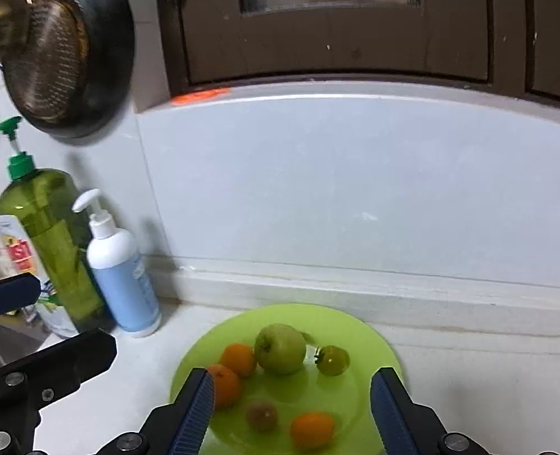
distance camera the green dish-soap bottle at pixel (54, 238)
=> ~323 mm.
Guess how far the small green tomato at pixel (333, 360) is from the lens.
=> ~305 mm.
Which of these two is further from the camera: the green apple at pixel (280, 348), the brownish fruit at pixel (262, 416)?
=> The green apple.
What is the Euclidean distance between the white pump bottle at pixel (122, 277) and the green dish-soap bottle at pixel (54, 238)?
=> ~92 mm.
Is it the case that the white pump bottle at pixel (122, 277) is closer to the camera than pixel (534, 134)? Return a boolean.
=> False
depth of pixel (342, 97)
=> ~289 mm.
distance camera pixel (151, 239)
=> ~429 mm.
